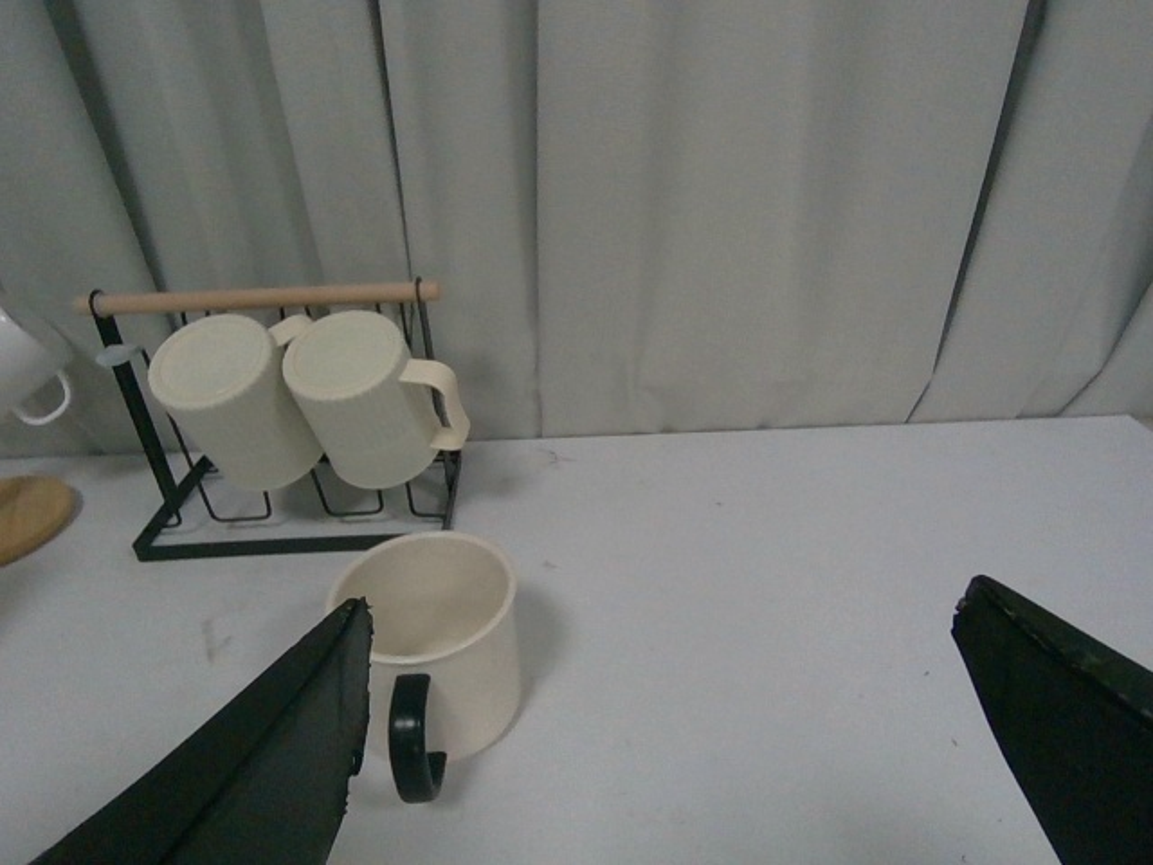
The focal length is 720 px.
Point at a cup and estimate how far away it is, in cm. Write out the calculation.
Position in the image: (438, 590)
Opposite edges: (404, 538), (469, 754)
Span in pixels = √((469 - 404)² + (754 - 538)²) = 226 px
Actual span ≈ 11.8 cm
Distance from the camera = focal length · actual span / span in pixels = 720 · 11.8 / 226 = 37.6 cm
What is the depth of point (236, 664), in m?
0.437
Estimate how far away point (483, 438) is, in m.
0.658
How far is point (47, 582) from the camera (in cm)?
50.8
